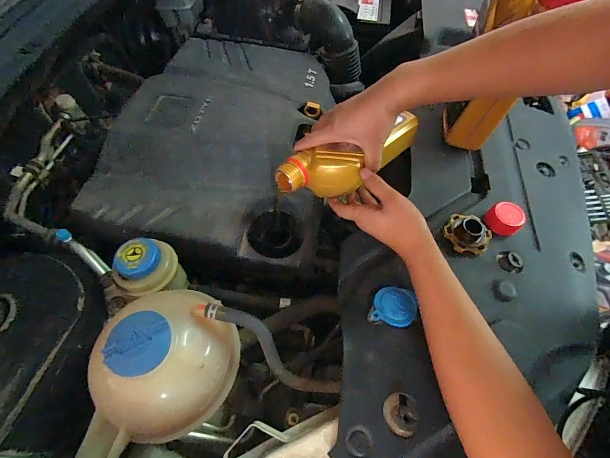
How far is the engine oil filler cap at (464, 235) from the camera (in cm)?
43.2
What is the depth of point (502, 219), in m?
0.431
